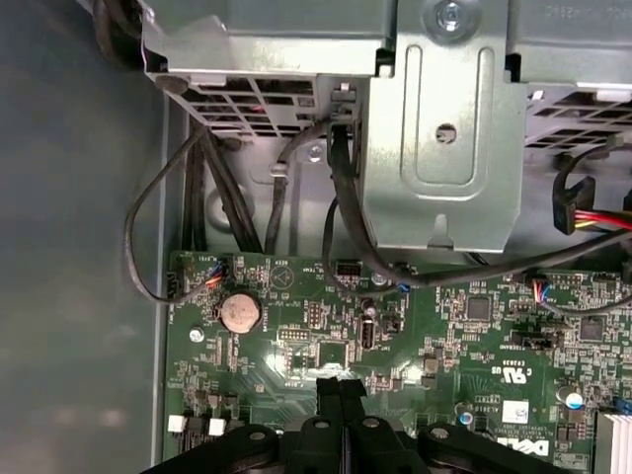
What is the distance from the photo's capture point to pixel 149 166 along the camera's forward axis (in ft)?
0.603

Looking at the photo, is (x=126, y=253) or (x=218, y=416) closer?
(x=126, y=253)

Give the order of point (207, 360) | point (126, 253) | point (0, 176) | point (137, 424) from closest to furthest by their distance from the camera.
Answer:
point (0, 176) < point (126, 253) < point (137, 424) < point (207, 360)

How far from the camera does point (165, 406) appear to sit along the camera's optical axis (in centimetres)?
20.7

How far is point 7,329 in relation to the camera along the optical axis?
0.107m

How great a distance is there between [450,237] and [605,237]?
10.8 centimetres

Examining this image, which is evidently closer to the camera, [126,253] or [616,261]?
[126,253]

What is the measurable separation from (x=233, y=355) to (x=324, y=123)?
0.415 feet

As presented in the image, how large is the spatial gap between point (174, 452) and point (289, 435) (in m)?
0.129

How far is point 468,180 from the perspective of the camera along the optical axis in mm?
119

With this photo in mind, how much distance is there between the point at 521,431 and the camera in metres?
0.201

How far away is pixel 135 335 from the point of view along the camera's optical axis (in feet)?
0.591

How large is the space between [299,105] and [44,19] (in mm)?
85

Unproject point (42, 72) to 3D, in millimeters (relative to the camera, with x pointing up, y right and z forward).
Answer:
(50, -81, 115)

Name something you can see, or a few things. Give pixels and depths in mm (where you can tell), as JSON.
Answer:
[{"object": "black cables", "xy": [338, 189]}, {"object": "metal drive bracket", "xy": [444, 178], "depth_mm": 119}]

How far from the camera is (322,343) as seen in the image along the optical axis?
0.204 meters

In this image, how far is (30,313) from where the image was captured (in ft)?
0.375

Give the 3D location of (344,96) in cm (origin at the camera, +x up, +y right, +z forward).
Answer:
(5.2, 1.0, 14.0)
